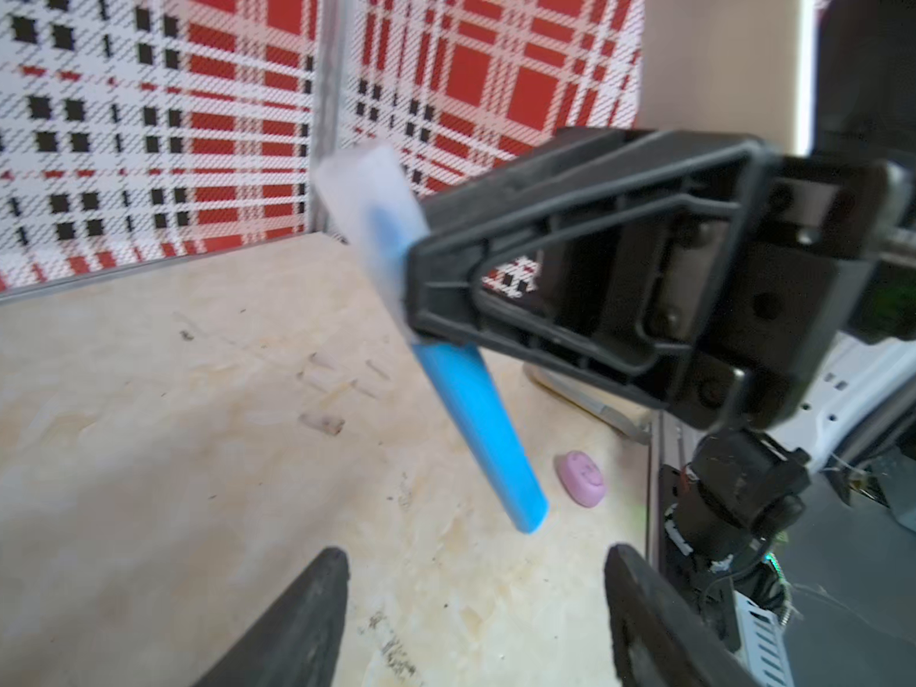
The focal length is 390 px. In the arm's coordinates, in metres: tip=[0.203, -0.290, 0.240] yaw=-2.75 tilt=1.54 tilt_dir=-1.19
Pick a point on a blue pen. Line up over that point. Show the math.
Blue pen: pixel (478, 423)
Where the gripper would land: below the picture
Offset right in the picture ≈ -0.004 m
Offset up in the picture ≈ 0.025 m
Picture right, in the arm's axes = (cos(yaw), sin(yaw)) = (cos(-2.75), sin(-2.75)) = (-0.924, -0.382)
Picture up, in the arm's axes = (-sin(yaw), cos(yaw)) = (0.382, -0.924)
Move = offset right × picture right + offset up × picture up = -0.004 × (-0.924, -0.382) + 0.025 × (0.382, -0.924) = (0.013, -0.022) m
Target = tip + move = (0.203, -0.290) + (0.013, -0.022) = (0.216, -0.312) m
Distance to move = √(0.013² + (-0.022)²) = 0.026 m
Lined up already (within 0.02 m)? 0.026 ≥ 0.02, so no
